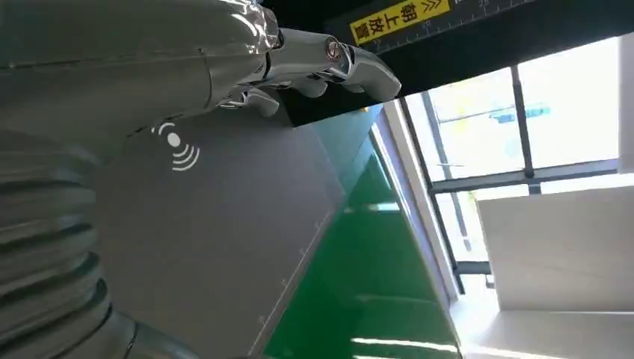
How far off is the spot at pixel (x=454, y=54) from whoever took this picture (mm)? It's about 281 mm away.
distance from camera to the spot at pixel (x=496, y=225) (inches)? 85.5 in, roughly.
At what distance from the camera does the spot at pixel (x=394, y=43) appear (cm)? I'd say 29.6 cm.
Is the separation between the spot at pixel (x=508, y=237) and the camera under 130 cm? No
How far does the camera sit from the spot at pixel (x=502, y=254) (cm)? It's about 222.8 cm away.
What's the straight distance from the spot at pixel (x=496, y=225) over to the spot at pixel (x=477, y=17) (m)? About 2.225 m.
